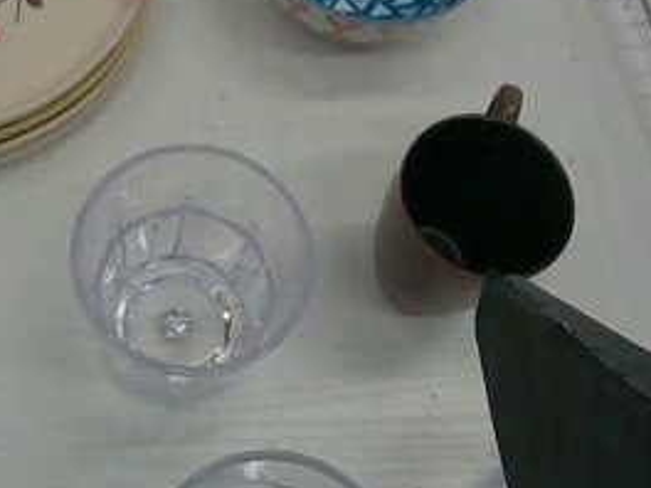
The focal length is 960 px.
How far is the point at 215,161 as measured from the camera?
387 mm

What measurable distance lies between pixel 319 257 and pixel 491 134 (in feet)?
0.324

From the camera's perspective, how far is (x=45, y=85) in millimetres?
395

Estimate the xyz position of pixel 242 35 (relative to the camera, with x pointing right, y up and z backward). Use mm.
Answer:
(-41, 102, -467)

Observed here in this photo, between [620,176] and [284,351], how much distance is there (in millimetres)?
189

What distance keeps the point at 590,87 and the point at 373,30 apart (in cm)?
13.0

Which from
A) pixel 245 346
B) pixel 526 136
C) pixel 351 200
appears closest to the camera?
pixel 526 136

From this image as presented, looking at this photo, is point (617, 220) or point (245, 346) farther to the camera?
point (617, 220)

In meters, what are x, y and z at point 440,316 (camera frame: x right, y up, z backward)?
(0.049, -0.031, -0.432)

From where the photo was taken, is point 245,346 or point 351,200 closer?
point 245,346

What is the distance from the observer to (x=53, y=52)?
40.2cm

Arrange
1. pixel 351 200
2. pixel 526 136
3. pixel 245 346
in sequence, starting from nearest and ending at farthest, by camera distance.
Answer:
pixel 526 136 < pixel 245 346 < pixel 351 200

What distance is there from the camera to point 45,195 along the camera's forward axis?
41.6 centimetres

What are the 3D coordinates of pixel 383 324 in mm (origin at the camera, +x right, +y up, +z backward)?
(24, -34, -426)

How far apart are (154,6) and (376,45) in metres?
0.112

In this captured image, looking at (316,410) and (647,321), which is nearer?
(316,410)

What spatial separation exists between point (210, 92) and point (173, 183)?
68mm

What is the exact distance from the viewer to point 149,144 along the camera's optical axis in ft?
1.434

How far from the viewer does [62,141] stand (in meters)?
0.427

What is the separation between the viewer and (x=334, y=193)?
0.445m

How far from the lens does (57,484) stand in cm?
37.4

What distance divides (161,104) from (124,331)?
0.365 ft

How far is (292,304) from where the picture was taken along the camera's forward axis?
39.4cm
